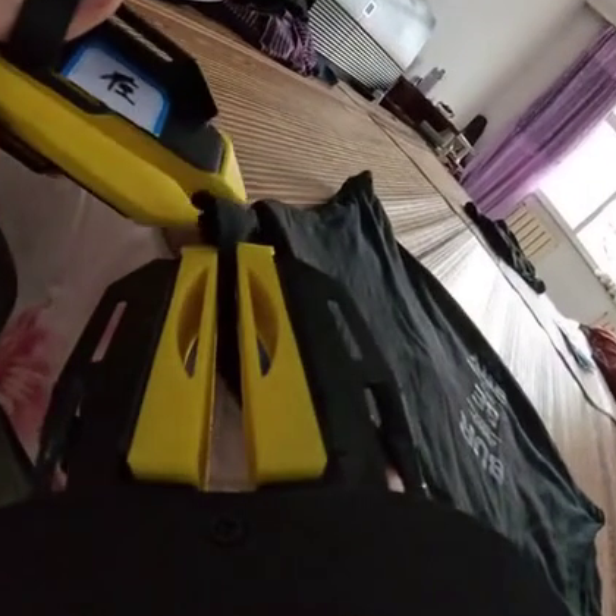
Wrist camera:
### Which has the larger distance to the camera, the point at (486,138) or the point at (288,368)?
point at (486,138)

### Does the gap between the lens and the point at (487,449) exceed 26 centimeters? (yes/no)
Yes

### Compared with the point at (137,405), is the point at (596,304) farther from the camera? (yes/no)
Yes

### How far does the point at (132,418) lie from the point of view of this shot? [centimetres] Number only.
6.9

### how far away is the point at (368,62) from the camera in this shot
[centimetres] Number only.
206.9

